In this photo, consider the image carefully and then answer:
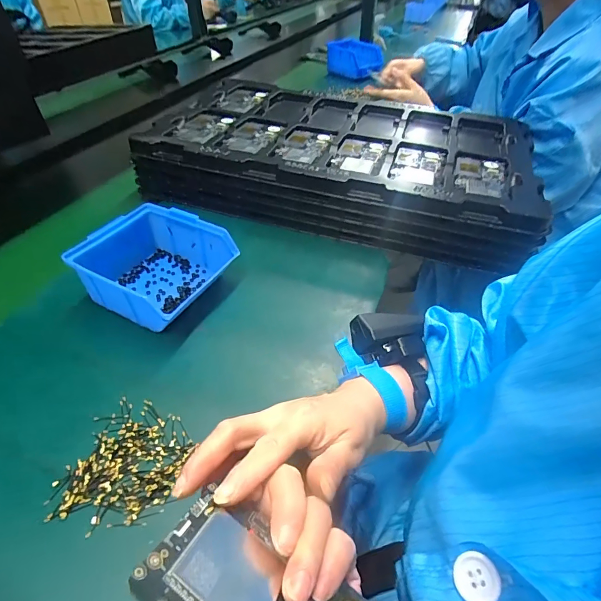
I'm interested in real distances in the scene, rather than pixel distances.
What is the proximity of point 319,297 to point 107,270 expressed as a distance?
243 millimetres

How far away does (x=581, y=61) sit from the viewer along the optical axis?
55.5cm

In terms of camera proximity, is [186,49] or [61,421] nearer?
[61,421]

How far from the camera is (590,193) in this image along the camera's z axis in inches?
27.72

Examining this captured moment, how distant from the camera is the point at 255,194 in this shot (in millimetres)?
508

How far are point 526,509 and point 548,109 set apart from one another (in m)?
0.643

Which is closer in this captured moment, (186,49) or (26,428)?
(26,428)

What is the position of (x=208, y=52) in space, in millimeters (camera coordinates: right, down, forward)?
(-317, -855, 1276)

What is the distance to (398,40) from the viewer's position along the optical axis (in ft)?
5.223

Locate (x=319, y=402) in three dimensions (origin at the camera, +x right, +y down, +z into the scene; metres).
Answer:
(0.012, 0.067, 0.242)

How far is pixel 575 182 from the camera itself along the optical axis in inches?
25.66

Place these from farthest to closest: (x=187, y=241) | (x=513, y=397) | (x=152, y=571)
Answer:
(x=187, y=241) → (x=513, y=397) → (x=152, y=571)

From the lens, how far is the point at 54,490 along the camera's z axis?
27.6 cm

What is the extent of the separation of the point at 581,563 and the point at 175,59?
1.516 meters

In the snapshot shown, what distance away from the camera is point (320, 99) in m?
0.684

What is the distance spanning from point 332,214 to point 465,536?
1.274 ft

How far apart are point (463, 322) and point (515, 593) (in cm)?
18.4

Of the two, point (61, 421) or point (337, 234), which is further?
point (337, 234)

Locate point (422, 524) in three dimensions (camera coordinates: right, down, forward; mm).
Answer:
(69, 126, 208)

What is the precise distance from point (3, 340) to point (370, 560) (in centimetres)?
40.6

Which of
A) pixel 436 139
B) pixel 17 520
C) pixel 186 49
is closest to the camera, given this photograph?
pixel 17 520

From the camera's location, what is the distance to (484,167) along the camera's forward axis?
52.2 cm

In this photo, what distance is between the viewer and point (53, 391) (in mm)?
337
